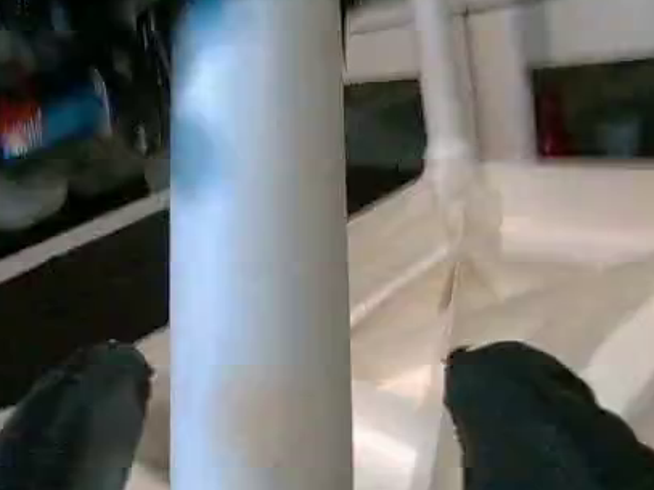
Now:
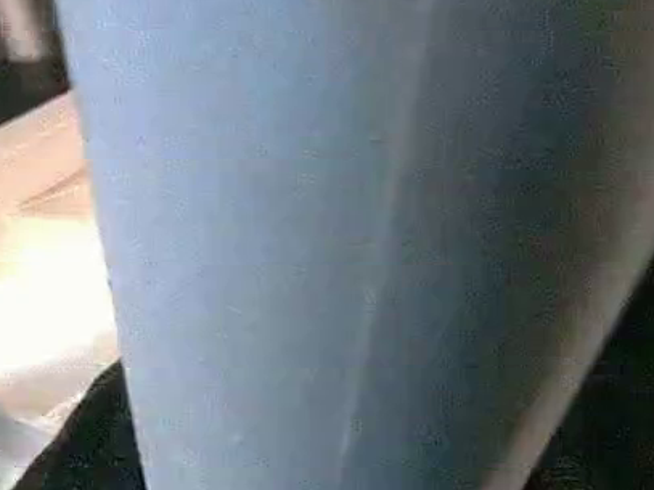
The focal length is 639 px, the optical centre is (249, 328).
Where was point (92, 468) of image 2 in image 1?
on the gripper
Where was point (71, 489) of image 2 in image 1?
on the gripper
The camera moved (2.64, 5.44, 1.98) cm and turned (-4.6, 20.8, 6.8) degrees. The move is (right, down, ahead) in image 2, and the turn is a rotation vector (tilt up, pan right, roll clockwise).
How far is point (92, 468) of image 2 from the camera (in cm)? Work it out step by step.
Match in image 1: it moves with the camera, so can't triangulate
Estimated depth ~ 7.6 cm
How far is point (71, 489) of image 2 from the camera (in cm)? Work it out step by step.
Match in image 1: it moves with the camera, so can't triangulate
Estimated depth ~ 7.3 cm
